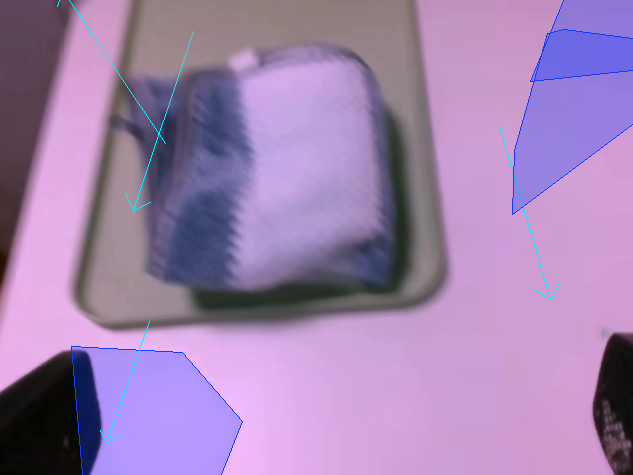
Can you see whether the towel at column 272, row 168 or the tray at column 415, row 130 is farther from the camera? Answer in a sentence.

Out of the towel at column 272, row 168 and the tray at column 415, row 130, the one further from the camera is the tray.

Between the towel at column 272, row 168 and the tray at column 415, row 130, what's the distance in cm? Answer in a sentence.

The distance of the towel at column 272, row 168 from the tray at column 415, row 130 is about 14.3 centimeters.

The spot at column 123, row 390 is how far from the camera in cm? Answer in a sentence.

In this image, the depth of the spot at column 123, row 390 is roughly 42.0 centimeters.

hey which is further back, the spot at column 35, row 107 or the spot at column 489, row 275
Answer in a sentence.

Between the spot at column 489, row 275 and the spot at column 35, row 107, the one that lies farther from the camera is the spot at column 35, row 107.

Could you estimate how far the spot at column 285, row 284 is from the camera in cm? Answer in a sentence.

The picture puts the spot at column 285, row 284 at a depth of 43.2 centimeters.

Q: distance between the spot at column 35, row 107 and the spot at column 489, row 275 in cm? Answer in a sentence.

The segment joining the spot at column 35, row 107 and the spot at column 489, row 275 has a length of 68.9 centimeters.

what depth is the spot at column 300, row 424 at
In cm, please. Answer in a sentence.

The camera is separated from the spot at column 300, row 424 by 39.6 centimeters.

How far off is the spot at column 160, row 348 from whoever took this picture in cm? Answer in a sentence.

The spot at column 160, row 348 appears at a camera distance of 43.2 centimeters.

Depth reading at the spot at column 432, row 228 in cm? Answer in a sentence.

The distance between the lens and the spot at column 432, row 228 is 43.1 centimeters.

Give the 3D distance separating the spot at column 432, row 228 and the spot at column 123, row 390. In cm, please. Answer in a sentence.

Measured in 3D, the distance from the spot at column 432, row 228 to the spot at column 123, row 390 is 24.5 centimeters.

